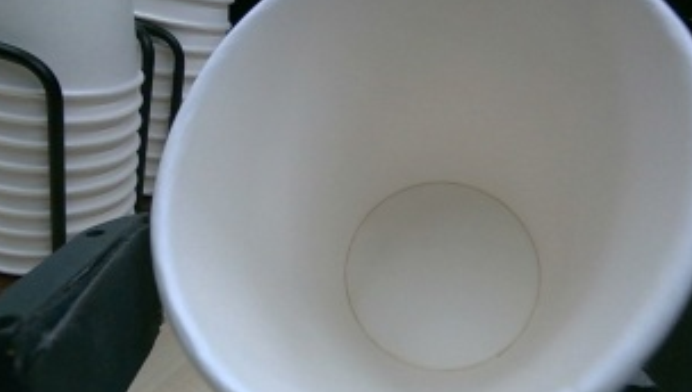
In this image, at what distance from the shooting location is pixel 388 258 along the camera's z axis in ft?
0.44

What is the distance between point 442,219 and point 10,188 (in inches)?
8.13

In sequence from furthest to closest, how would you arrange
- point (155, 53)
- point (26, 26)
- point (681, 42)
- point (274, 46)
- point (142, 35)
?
point (155, 53), point (142, 35), point (26, 26), point (274, 46), point (681, 42)

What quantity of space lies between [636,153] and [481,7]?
0.04 meters

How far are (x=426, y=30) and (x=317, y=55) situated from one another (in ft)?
0.08

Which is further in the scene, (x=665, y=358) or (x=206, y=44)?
(x=206, y=44)

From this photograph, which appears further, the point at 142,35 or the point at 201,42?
the point at 201,42

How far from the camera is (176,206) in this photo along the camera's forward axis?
0.253ft

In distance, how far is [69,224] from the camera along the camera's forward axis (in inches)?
9.54

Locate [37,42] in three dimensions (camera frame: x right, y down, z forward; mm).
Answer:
(-129, -64, 205)

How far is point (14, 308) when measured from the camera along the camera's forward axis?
64 mm

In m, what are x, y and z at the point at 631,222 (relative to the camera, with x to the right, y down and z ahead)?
(0.041, 0.004, 0.071)

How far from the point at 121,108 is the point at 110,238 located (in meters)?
0.18

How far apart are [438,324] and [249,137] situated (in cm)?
6.8

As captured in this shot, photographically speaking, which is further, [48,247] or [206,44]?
[206,44]

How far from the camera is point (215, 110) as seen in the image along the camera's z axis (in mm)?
95

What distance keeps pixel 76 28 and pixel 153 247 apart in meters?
0.18

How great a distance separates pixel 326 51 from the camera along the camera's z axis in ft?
0.35

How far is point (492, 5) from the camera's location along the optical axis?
0.319 ft

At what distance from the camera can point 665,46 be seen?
0.247 feet

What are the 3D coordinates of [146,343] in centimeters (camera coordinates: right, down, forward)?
(-3.5, 2.6, 8.7)

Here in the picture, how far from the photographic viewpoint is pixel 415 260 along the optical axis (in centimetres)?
13.2

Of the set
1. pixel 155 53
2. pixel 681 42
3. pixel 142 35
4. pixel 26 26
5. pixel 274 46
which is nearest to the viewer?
pixel 681 42
